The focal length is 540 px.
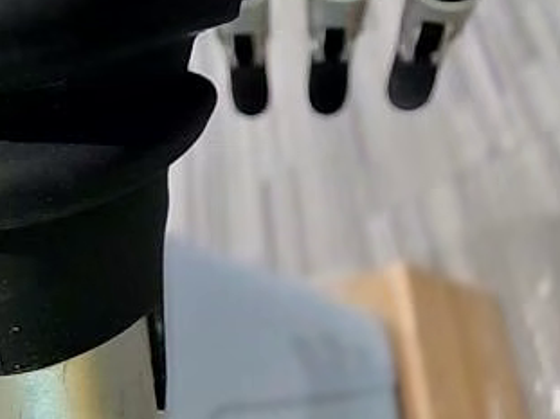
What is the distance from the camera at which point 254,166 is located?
0.914m

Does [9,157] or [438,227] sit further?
[438,227]

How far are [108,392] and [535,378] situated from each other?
1.879 feet

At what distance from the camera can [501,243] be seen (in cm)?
60.6

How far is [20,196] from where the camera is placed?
0.051 m

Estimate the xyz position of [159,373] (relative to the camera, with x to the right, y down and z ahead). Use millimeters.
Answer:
(-20, 27, 89)

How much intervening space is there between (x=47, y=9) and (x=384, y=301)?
55.0 centimetres

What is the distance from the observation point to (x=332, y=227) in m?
0.785

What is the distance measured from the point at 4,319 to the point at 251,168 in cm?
85.9

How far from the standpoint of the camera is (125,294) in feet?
0.226

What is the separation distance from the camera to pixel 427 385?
21.16 inches

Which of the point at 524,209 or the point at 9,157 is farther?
the point at 524,209

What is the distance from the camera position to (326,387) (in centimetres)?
46.8

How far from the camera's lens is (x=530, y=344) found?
0.567 meters

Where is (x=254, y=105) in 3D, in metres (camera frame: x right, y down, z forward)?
(-0.008, -0.034, 0.174)

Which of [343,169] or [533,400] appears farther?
[343,169]

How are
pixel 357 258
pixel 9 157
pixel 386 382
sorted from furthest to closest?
pixel 357 258
pixel 386 382
pixel 9 157

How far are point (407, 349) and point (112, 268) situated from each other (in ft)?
1.723

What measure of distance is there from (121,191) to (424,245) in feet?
2.121

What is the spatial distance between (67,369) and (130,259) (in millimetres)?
16

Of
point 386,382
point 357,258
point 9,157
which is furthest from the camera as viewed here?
point 357,258

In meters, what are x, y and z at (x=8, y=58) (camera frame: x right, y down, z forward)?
(-0.023, -0.013, 0.045)

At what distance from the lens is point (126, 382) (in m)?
0.077
